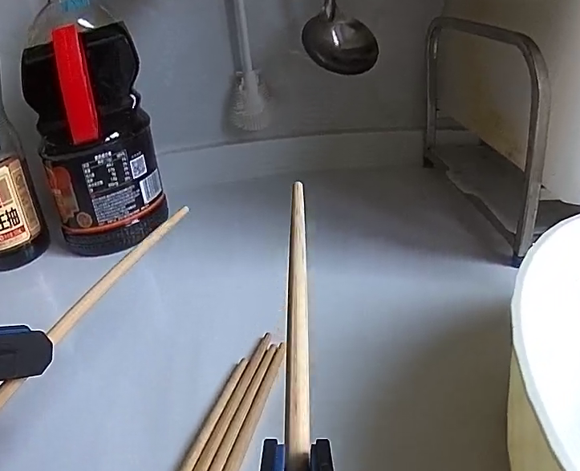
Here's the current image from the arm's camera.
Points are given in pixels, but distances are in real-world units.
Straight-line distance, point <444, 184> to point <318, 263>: 19.6 centimetres.
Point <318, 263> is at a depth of 36.7 centimetres.
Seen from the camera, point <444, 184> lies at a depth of 48.7 centimetres.
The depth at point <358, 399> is 24.6 centimetres.
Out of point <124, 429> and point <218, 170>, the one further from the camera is point <218, 170>.
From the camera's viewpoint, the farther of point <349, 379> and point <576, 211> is point <576, 211>.
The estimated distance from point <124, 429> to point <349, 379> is 12.6 centimetres.
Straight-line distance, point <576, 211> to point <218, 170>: 35.3 centimetres.
